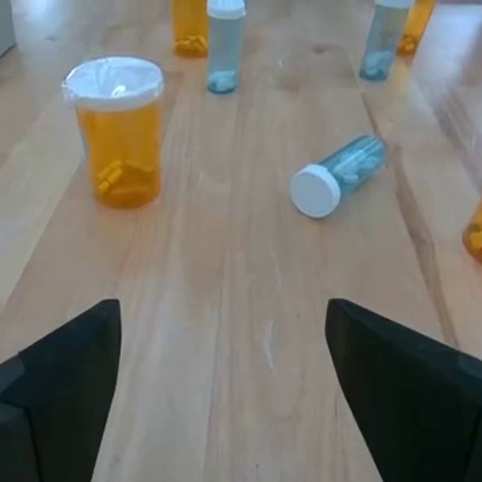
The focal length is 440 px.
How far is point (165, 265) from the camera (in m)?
0.207
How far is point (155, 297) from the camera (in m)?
0.193
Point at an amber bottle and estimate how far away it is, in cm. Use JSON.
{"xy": [117, 127], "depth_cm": 19.9}
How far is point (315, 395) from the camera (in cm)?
16.1
